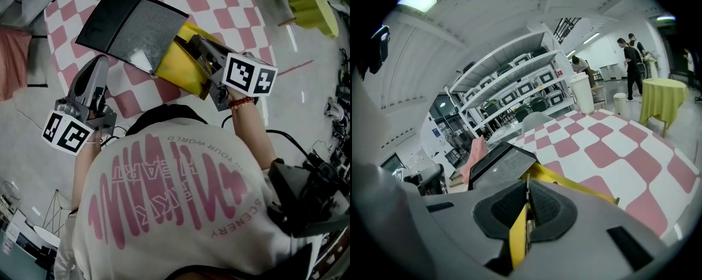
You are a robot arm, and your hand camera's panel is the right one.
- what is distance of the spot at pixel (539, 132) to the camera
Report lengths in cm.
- 46.0 centimeters
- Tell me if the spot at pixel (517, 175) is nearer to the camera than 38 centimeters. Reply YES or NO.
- YES
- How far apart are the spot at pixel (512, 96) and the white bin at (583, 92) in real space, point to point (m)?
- 1.278 meters
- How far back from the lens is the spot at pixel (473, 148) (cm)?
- 146.6 centimeters
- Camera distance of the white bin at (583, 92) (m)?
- 0.294 meters
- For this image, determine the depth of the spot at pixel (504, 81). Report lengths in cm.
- 120.7 centimeters
